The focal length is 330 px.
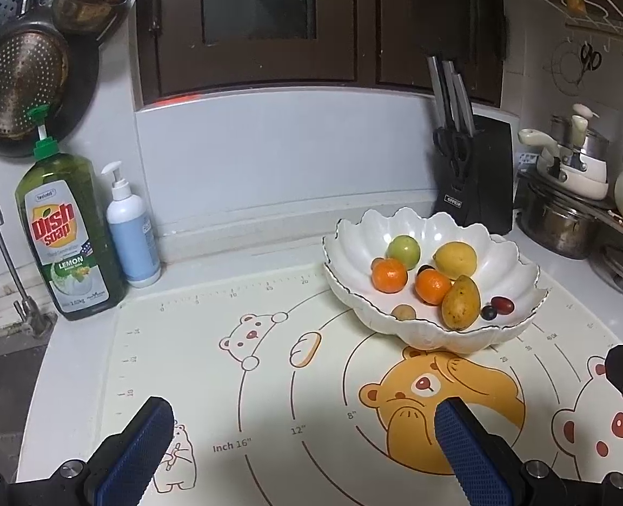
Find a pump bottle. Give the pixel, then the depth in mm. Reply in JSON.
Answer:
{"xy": [132, 231], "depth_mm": 409}

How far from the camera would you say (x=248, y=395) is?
29.1 cm

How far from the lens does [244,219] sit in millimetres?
540

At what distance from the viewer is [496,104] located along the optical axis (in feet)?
2.23

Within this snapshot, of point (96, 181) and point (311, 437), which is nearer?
point (311, 437)

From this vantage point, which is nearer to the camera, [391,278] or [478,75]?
[391,278]

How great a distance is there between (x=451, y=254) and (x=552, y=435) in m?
0.27

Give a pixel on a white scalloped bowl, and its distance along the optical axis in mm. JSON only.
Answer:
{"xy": [496, 259], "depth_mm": 439}

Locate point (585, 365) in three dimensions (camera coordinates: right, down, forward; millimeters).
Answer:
(357, 126, 302)

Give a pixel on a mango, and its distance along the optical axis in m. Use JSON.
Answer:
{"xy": [459, 303], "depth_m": 0.339}

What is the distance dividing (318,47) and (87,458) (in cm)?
66.2

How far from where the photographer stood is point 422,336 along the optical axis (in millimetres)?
286

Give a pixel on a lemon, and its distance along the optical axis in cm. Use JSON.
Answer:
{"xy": [455, 259], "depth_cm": 42.2}

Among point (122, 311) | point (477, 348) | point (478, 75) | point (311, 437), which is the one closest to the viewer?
point (311, 437)

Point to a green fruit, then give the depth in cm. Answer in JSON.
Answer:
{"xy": [404, 250], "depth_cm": 45.3}

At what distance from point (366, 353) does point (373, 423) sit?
0.09m

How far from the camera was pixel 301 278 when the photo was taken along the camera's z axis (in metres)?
0.47

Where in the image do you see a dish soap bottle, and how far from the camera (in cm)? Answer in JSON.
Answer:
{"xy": [64, 231], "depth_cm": 33.1}

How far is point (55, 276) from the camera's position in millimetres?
345

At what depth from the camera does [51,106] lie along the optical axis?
31.1 centimetres

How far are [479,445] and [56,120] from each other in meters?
0.53

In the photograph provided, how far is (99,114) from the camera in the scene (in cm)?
38.0

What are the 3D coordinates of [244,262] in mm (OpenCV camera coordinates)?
(-103, 13, 507)
